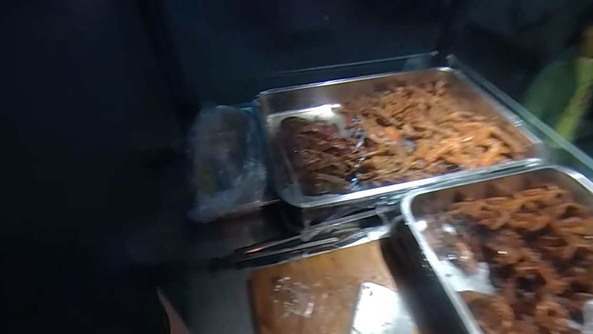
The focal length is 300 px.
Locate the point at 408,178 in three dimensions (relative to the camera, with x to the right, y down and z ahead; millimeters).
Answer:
(225, 24, 590)

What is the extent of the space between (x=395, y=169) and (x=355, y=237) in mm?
164

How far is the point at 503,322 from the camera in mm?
420

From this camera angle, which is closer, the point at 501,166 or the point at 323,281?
the point at 323,281

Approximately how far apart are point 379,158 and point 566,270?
35.9 centimetres

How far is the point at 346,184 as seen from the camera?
2.038 ft

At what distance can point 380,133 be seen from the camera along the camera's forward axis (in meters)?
0.737

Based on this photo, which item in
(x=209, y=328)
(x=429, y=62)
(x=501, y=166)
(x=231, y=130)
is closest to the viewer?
(x=209, y=328)

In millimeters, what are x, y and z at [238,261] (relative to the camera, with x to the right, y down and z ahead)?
(-110, 180, 566)

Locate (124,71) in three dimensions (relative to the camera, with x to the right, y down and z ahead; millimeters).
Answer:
(-469, -260, 804)

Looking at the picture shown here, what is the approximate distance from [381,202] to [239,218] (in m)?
0.305

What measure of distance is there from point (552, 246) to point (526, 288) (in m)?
0.089

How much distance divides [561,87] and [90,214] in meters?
1.743

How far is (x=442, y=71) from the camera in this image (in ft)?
2.889

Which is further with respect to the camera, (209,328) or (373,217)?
(373,217)

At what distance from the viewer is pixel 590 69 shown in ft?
3.918

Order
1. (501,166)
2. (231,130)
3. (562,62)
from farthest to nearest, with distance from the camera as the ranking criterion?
(562,62), (231,130), (501,166)

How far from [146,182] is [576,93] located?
5.344 feet

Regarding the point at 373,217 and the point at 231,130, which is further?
the point at 231,130

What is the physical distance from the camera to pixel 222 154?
783 mm

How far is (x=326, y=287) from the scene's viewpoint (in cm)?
50.3

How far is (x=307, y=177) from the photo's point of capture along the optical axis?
629 mm

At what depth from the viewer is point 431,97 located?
33.56 inches
